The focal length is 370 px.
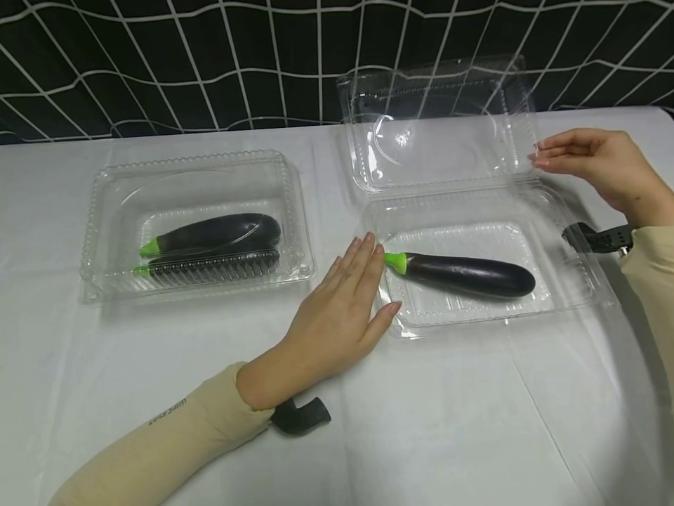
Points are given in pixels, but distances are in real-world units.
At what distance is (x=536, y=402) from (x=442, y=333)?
11.3cm

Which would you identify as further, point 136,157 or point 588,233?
point 136,157

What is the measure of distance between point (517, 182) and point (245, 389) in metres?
0.436

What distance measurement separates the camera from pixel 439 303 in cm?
41.8

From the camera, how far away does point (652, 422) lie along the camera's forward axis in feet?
1.210

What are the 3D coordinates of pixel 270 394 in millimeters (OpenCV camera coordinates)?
(-55, 131, 302)

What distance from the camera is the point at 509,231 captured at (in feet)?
1.512

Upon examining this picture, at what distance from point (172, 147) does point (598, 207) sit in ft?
1.905

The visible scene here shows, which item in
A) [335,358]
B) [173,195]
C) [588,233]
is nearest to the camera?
[335,358]

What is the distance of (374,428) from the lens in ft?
1.167

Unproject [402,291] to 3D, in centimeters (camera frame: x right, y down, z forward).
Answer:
(7.5, 4.8, 42.0)

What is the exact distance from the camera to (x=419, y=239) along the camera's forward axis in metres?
0.453

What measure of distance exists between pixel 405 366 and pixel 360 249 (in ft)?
0.469

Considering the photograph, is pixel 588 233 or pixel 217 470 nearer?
pixel 217 470

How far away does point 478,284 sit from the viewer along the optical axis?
40.8 cm

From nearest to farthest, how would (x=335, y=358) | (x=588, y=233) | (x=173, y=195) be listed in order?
(x=335, y=358), (x=588, y=233), (x=173, y=195)

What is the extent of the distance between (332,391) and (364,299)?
0.383 ft

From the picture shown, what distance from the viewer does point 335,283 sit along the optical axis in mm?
348

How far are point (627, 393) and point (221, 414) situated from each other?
39.7 cm

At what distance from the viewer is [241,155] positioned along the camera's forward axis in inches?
15.41

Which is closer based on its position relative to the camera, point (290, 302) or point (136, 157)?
point (290, 302)

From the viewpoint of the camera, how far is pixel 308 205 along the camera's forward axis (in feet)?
1.571

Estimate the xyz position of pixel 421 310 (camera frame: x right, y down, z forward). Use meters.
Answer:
(0.095, 0.071, 0.413)
